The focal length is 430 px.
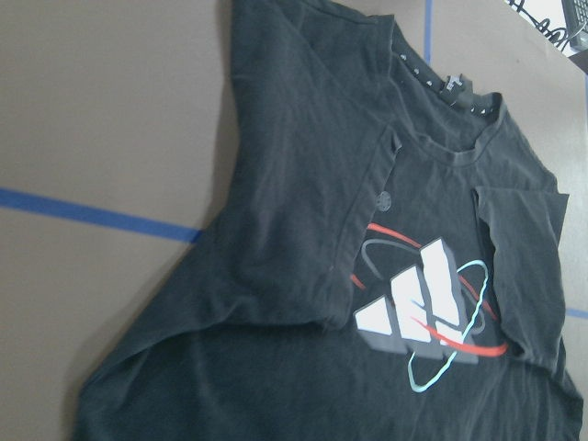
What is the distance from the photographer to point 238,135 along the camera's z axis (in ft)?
0.99

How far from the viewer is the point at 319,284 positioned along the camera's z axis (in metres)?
0.32

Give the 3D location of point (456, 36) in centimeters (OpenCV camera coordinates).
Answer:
(18.4, -21.2, 48.5)

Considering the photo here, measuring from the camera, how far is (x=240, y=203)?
11.37 inches

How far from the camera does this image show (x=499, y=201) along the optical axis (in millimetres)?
478

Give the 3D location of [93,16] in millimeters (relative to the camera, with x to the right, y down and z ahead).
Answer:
(-120, -123, 255)

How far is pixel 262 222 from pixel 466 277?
24.0cm

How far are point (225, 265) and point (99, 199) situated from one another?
0.08 m

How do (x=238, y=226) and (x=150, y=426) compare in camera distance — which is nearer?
(x=150, y=426)

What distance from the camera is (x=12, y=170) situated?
0.723ft

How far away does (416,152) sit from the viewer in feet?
1.33

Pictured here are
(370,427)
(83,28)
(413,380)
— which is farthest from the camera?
(413,380)

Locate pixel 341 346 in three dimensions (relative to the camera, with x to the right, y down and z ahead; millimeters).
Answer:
(36, 94, 324)

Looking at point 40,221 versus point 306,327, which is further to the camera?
point 306,327

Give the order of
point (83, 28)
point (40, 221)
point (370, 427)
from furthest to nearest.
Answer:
point (370, 427)
point (83, 28)
point (40, 221)

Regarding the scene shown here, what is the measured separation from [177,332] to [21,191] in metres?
0.11

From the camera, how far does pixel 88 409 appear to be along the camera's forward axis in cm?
22.3

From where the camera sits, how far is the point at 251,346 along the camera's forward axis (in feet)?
0.92

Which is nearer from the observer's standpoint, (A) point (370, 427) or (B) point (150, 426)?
(B) point (150, 426)

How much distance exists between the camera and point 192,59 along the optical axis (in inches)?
11.40

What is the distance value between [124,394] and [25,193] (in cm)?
12.0

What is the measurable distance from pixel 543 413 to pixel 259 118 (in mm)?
444

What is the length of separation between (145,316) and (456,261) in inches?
11.90
